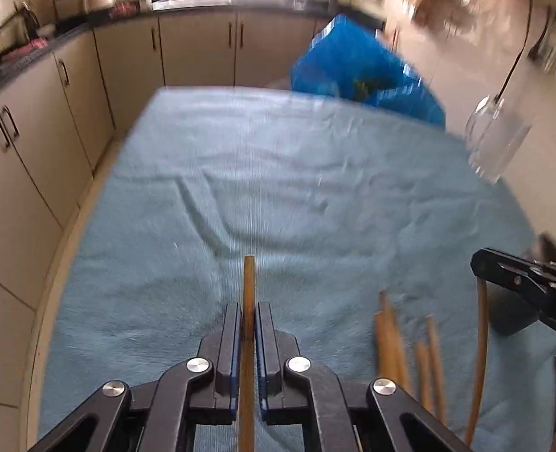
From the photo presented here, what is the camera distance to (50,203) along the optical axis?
0.82 meters

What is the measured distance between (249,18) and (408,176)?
3.738ft

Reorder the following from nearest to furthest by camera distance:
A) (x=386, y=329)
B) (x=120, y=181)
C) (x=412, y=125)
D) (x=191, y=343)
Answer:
(x=191, y=343) → (x=386, y=329) → (x=120, y=181) → (x=412, y=125)

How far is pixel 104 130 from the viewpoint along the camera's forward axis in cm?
125.0

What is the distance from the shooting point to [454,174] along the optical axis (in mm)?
390

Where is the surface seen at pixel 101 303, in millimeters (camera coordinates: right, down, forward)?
(-141, 62, 181)

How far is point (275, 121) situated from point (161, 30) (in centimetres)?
112.0

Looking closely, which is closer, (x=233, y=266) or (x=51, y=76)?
(x=233, y=266)

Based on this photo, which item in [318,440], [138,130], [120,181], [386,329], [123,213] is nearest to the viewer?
[318,440]

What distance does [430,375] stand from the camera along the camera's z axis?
0.19 metres

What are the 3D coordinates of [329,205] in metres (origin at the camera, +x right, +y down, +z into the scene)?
(0.055, -0.022, 0.290)

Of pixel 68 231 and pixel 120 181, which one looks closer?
pixel 120 181

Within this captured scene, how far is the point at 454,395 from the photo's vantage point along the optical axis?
7.01 inches

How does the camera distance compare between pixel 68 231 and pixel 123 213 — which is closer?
pixel 123 213

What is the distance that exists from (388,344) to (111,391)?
0.653 feet

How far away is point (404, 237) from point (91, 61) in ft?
4.92

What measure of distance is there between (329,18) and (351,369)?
140.5 cm

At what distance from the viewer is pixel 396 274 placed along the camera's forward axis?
24.9 cm

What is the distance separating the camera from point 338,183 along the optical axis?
0.31 metres

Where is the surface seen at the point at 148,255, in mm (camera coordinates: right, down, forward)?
(-112, 25, 218)

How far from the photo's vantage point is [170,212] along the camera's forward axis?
250 millimetres

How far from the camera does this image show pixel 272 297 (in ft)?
0.71

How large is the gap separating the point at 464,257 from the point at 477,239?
5.6cm
